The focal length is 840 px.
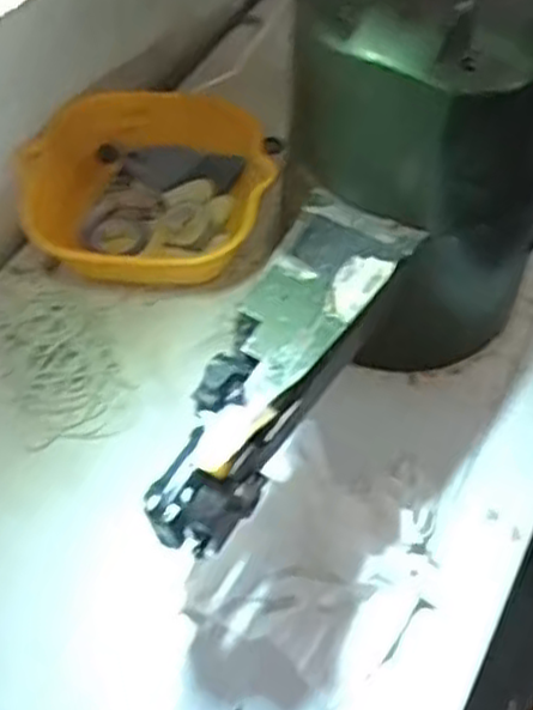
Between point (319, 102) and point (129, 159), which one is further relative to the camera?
point (129, 159)

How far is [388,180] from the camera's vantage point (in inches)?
24.08

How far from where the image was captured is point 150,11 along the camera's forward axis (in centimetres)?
94.7

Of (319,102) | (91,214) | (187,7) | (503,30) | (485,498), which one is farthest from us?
(187,7)

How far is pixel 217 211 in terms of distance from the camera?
0.798 meters

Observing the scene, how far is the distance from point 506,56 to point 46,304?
0.460 metres

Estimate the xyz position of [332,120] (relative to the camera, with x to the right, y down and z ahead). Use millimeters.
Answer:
(47, -169, 589)

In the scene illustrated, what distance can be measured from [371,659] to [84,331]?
36.6 cm

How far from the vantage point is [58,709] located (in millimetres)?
607

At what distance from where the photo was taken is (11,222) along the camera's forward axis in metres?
0.795

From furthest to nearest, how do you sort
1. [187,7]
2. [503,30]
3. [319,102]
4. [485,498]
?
[187,7] → [485,498] → [319,102] → [503,30]

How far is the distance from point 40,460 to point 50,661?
0.499ft

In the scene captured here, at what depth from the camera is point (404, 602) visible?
2.053 ft

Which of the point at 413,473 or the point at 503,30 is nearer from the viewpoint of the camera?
the point at 503,30

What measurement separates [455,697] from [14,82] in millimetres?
626

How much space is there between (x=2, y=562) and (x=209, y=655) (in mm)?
169

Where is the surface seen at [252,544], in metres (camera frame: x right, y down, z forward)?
(-0.010, 0.140, 0.642)

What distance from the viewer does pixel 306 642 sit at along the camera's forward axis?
2.014 ft

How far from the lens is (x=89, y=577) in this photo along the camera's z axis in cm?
65.0

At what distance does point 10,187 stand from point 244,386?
1.280 feet

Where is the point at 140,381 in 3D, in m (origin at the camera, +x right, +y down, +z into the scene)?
(-0.107, 0.021, 0.732)

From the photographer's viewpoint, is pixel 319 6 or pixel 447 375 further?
pixel 447 375

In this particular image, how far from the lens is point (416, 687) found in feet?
1.998
